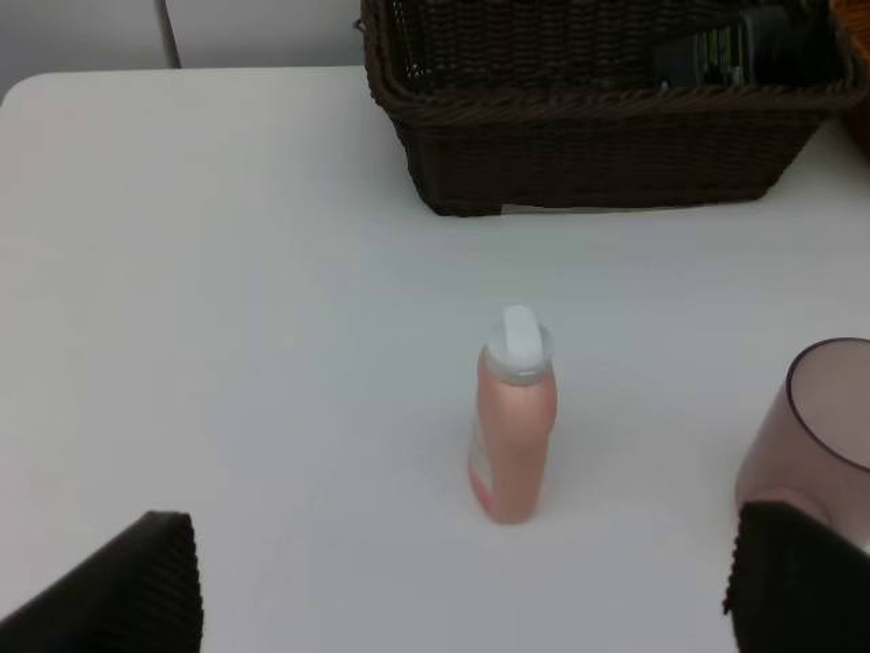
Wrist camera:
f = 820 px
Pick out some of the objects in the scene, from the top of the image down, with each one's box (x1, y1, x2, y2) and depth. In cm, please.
- dark brown wicker basket: [362, 0, 865, 216]; 44.7 cm
- black bottle: [655, 7, 841, 90]; 49.6 cm
- pink bottle: [469, 306, 557, 524]; 33.7 cm
- pink cup: [735, 339, 870, 547]; 33.0 cm

